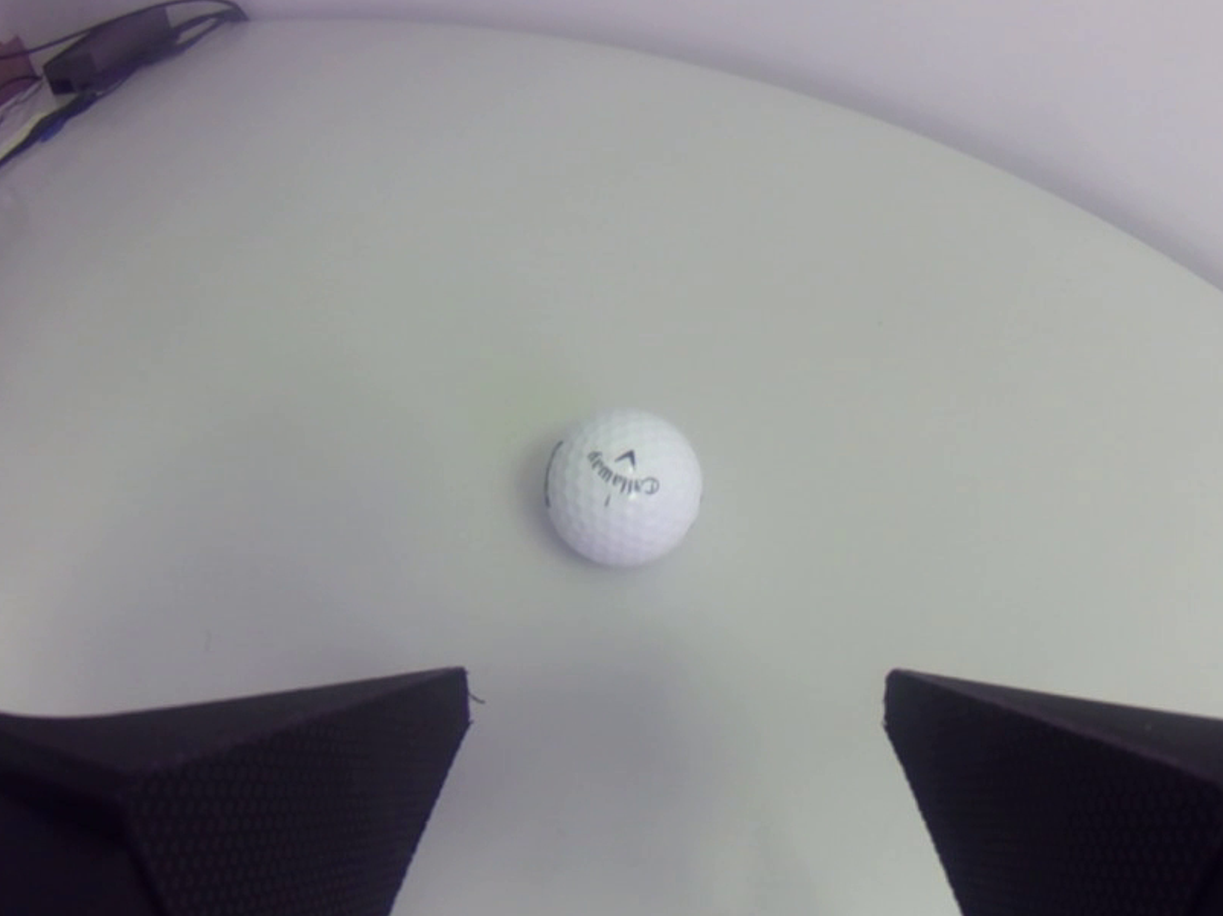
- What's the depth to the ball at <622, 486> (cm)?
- 17.3 cm.
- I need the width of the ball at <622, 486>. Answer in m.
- That'd be about 0.041 m.
